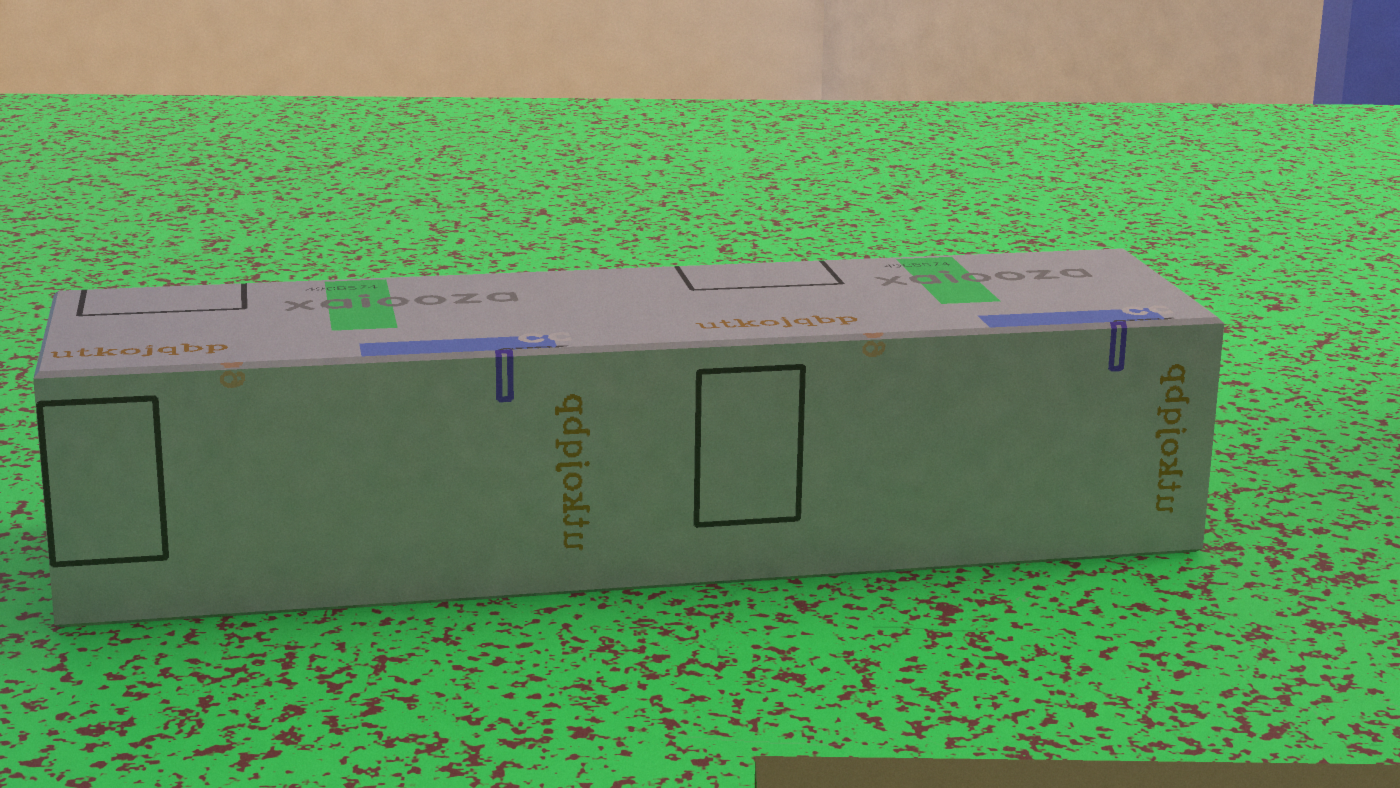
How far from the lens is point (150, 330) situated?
0.336m

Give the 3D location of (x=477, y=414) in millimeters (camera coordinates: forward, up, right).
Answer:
(332, -3, -32)

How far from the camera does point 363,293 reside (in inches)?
14.01

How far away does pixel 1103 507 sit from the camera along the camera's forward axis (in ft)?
1.171

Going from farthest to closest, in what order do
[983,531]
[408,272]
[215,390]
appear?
[408,272]
[983,531]
[215,390]

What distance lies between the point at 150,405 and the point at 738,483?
0.087 m

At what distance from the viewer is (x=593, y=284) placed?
362 mm

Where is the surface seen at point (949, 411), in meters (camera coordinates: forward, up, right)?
(0.346, -0.003, 0.038)

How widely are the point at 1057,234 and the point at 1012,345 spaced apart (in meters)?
0.209

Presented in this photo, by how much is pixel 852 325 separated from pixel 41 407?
119 mm

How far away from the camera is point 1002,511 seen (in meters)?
0.354

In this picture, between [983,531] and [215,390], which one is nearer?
[215,390]

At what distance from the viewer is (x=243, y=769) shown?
29.1 cm

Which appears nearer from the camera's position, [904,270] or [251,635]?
[251,635]

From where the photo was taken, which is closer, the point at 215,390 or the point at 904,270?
the point at 215,390

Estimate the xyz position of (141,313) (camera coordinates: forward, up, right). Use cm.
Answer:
(34.4, 1.2, -8.5)

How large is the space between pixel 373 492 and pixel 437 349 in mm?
23

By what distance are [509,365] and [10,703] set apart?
0.273 feet

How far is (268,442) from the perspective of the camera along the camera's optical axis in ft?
1.072

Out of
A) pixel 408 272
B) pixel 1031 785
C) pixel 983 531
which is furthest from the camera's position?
pixel 408 272

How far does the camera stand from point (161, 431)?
1.060 ft

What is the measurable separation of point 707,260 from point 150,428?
0.712 feet

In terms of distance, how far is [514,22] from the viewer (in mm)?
4177
